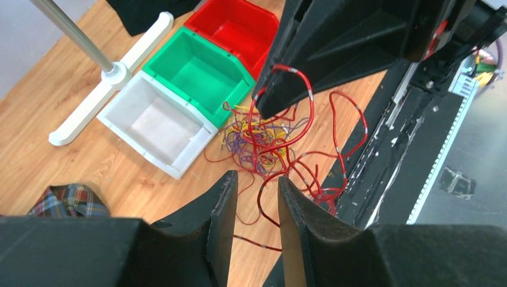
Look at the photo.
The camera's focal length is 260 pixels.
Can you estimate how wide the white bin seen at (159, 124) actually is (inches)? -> 4.7 inches
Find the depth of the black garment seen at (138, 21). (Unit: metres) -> 0.603 metres
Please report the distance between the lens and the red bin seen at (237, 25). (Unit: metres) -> 0.590 metres
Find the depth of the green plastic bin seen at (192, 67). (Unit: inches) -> 22.4 inches
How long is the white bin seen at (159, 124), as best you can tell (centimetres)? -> 18.7 centimetres
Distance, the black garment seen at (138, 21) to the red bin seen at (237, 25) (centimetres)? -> 23.5 centimetres
